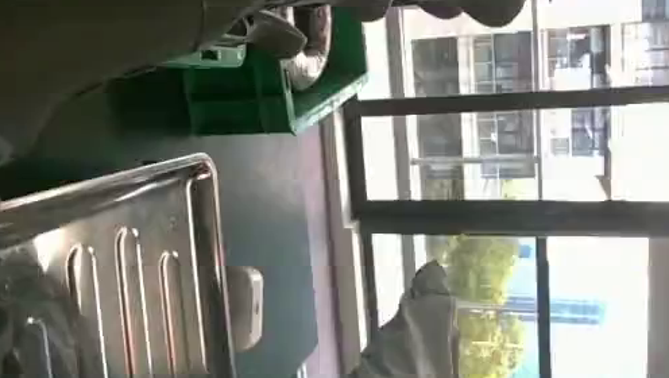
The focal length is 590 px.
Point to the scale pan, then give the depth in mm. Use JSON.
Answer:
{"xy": [136, 285], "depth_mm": 410}

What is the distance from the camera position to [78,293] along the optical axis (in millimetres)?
358

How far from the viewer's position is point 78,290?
1.175 feet

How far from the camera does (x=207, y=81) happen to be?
547 millimetres

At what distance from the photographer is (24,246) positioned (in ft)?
1.043

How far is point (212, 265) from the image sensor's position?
1.617 ft
